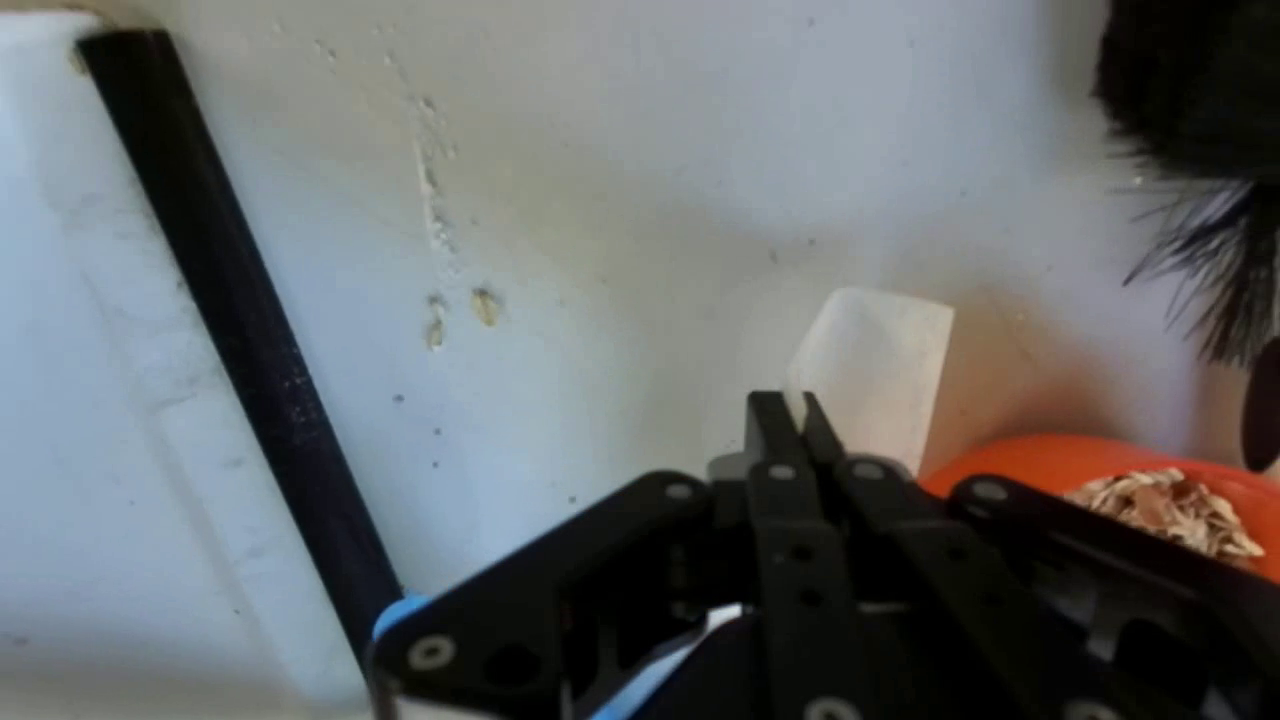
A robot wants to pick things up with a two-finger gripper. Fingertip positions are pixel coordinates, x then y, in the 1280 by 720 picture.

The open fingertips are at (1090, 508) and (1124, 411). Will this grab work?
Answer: Yes

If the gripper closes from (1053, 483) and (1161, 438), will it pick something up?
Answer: No

